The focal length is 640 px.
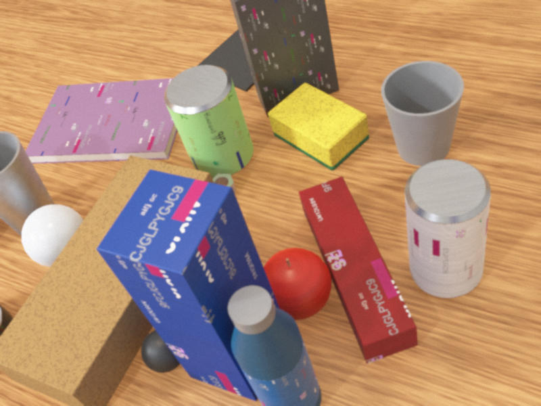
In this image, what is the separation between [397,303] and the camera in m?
0.545

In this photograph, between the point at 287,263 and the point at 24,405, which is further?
the point at 24,405

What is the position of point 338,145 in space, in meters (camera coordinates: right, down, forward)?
(0.073, -0.061, 0.681)

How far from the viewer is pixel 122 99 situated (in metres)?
0.832

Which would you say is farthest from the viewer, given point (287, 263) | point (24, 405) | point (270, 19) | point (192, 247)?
point (270, 19)

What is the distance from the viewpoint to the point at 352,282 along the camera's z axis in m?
0.567

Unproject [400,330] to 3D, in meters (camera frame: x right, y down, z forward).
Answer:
(0.108, 0.106, 0.529)

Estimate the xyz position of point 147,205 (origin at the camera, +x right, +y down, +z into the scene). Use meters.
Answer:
(-0.084, 0.002, 0.434)

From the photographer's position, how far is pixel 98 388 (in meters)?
0.562

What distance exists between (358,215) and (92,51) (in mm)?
532

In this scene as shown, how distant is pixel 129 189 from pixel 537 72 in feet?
1.570

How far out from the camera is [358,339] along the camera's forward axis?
551 millimetres

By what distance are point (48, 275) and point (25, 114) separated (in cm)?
34.7

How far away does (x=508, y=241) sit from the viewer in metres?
0.601

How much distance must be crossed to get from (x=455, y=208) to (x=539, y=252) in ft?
0.494

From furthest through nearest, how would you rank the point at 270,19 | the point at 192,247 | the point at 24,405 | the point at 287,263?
the point at 270,19
the point at 24,405
the point at 287,263
the point at 192,247

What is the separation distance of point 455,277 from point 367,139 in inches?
8.79

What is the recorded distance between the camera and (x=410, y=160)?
2.220 feet

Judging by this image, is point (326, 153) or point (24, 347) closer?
point (24, 347)

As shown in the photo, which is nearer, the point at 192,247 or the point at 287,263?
the point at 192,247

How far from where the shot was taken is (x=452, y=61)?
76.9cm

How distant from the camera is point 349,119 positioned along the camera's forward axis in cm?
69.1

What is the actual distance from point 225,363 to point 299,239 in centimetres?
18.6
